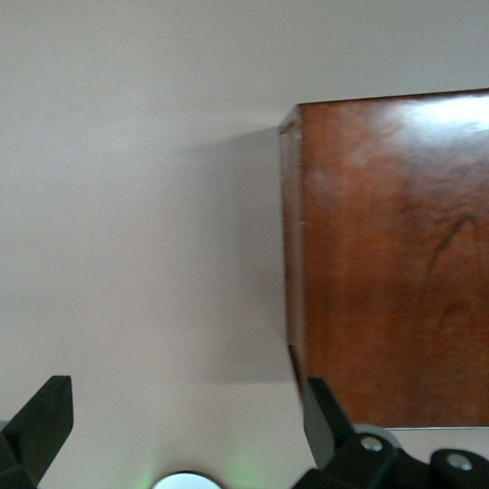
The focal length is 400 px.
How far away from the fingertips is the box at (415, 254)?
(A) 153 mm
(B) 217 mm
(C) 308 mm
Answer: (C) 308 mm
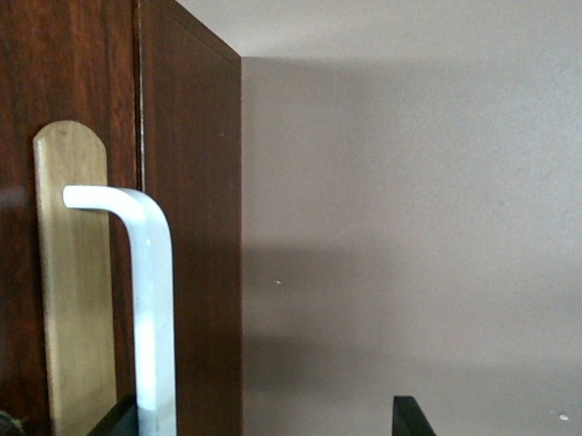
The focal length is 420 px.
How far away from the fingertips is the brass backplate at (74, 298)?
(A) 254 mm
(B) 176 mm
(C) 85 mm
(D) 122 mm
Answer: (C) 85 mm
